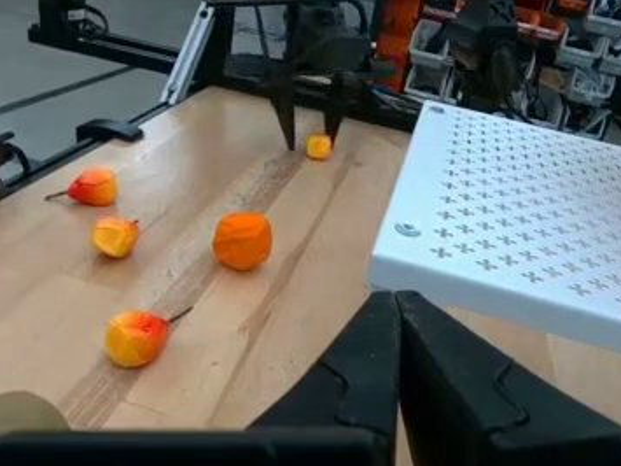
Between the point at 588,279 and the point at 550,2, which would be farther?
the point at 550,2

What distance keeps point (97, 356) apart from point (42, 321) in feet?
0.14

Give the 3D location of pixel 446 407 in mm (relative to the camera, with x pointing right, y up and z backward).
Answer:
(17, -22, -70)

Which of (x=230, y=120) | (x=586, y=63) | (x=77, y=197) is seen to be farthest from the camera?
(x=586, y=63)

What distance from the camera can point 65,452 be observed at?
0.116 ft

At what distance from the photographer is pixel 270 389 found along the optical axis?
314 millimetres

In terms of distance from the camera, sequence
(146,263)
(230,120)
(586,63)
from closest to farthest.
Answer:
(146,263), (230,120), (586,63)

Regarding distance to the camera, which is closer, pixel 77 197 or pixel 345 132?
pixel 77 197

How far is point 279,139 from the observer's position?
2.150ft

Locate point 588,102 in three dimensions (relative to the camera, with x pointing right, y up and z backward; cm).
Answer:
(116.0, 54.3, -227.4)

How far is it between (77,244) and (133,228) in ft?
0.14

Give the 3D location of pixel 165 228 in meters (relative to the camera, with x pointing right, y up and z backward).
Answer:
(-0.113, 0.004, -0.446)

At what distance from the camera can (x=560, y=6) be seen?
7.276ft

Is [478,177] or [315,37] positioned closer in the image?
[478,177]

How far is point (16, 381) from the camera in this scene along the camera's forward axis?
0.29 m

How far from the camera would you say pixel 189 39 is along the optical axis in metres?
0.74

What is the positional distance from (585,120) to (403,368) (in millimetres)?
2592

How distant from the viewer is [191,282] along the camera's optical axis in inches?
15.34

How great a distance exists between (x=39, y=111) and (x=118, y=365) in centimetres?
278.9

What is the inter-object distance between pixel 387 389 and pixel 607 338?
14.1cm

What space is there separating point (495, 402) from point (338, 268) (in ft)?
1.22

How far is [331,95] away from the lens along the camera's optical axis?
24.67 inches

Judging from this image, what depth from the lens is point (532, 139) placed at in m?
0.33
